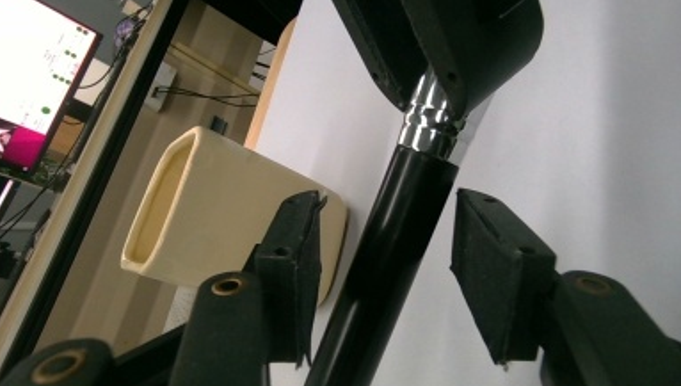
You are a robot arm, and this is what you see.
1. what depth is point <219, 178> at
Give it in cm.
about 19.9 cm
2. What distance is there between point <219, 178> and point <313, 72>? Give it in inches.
about 9.3 in
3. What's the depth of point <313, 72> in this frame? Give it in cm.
about 40.0 cm
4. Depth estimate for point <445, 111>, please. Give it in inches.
about 3.4 in
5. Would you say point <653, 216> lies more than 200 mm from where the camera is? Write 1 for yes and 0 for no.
0
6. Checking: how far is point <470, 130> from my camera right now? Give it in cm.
about 9.2 cm
